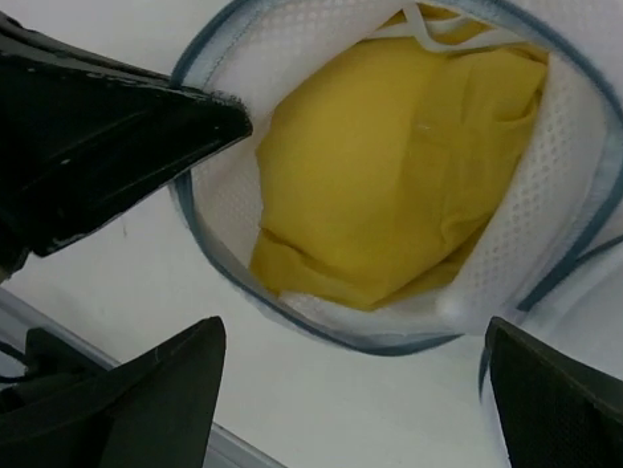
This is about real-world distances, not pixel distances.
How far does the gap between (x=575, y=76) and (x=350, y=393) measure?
0.223 m

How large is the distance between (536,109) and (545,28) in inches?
1.12

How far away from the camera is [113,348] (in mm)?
467

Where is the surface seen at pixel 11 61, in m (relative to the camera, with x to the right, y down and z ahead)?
(-0.090, -0.052, 0.166)

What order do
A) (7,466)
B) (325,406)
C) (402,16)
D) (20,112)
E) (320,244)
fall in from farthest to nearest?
(325,406)
(320,244)
(402,16)
(20,112)
(7,466)

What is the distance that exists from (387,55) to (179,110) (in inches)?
3.27

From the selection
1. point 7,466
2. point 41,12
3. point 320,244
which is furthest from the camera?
point 41,12

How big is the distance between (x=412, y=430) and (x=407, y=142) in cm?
17.8

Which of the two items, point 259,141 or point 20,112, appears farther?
point 259,141

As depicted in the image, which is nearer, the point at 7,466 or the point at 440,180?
the point at 7,466

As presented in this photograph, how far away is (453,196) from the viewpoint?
0.622 ft

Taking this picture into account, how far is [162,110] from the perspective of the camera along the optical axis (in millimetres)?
187

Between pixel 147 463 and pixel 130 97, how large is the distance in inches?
5.00

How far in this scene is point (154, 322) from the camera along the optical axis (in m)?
0.429

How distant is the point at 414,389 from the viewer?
29.1 centimetres

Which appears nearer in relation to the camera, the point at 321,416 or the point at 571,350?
the point at 571,350

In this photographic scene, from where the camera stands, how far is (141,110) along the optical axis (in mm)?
185

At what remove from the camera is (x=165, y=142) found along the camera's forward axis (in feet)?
0.630

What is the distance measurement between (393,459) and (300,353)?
8.7cm

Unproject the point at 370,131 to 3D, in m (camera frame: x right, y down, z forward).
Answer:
(0.023, -0.040, 0.205)

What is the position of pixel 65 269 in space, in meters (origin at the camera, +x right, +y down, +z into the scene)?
(-0.228, 0.034, 0.503)

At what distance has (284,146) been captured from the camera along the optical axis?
224mm

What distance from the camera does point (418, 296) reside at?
207mm
